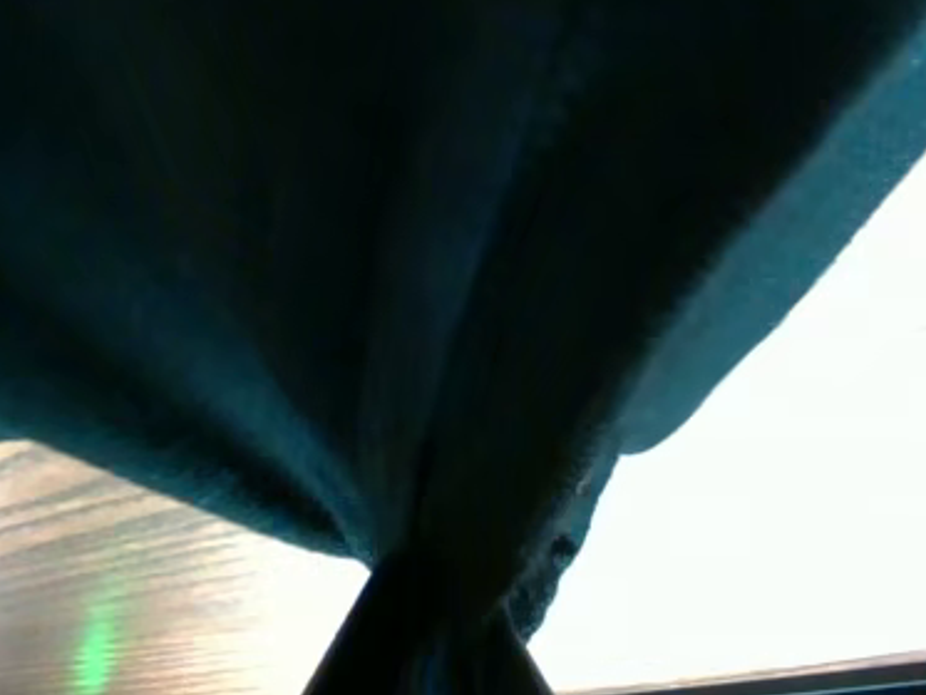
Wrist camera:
1. Q: in the gripper's own frame, how should the end effector translate to align with the dark fabric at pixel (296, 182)? Give it in millimeters.
left by 21, up by 34
2. In gripper-forward terms, how far away is the dark fabric from the tips? Give it in millimeters. Number only.
53
